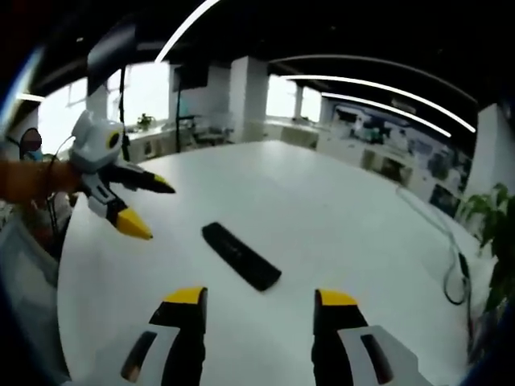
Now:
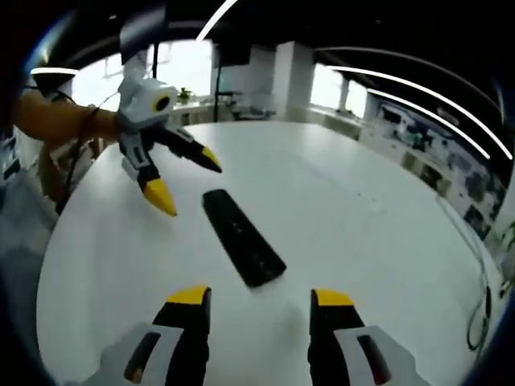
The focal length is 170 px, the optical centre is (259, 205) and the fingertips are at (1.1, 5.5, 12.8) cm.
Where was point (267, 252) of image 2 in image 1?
[262, 263]
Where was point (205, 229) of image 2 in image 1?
[202, 250]
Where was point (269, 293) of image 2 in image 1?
[271, 294]
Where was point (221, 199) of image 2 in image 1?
[217, 230]
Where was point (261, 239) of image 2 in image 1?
[256, 256]
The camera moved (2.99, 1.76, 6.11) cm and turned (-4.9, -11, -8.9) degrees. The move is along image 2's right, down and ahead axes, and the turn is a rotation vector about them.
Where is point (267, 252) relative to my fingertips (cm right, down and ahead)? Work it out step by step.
In image 1: (262, 263)
Lens distortion: small
With the camera's turn undone = (262, 263) rotated by (4.9, 11, 8.9) degrees = (287, 250)
Parallax in x = 287 - 267 = 20 px
Pixels from centre = 287 - 259 = 28 px
Depth = (focal length * move right - pixels from centre * move ahead) / parallax = (170 * 2.99 - 28 * 6.11) / 20 = (508.3 - 171.08) / 20 = 337.22 / 20 = 16.9 cm
Right of the camera = (x - centre x) * depth / focal length = (267 - 259) * 16.9 / 170 = 0.8 cm
Down from the camera = (y - centre y) * depth / focal length = (252 - 205) * 16.9 / 170 = 4.7 cm
Offset = (right, down, depth) - fingertips = (0.8, 4.7, 16.9) - (1.1, 5.5, 12.8) = (-0.3, -0.8, 4.1) cm
Between the fingers? no
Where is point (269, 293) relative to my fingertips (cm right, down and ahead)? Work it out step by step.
In image 1: (271, 294)
Lens distortion: small
With the camera's turn undone = (271, 294) rotated by (4.9, 11, 8.9) degrees = (291, 281)
Parallax in x = 291 - 269 = 22 px
Pixels from centre = 291 - 259 = 32 px
Depth = (focal length * move right - pixels from centre * move ahead) / parallax = (170 * 2.99 - 32 * 6.11) / 22 = (508.3 - 195.52) / 22 = 312.78 / 22 = 14.2 cm
Right of the camera ≈ 0.9 cm
Down from the camera ≈ 8.0 cm
Offset = (right, down, depth) - fingertips = (0.9, 8.0, 14.2) - (1.1, 5.5, 12.8) = (-0.2, 2.5, 1.4) cm
Between the fingers? no
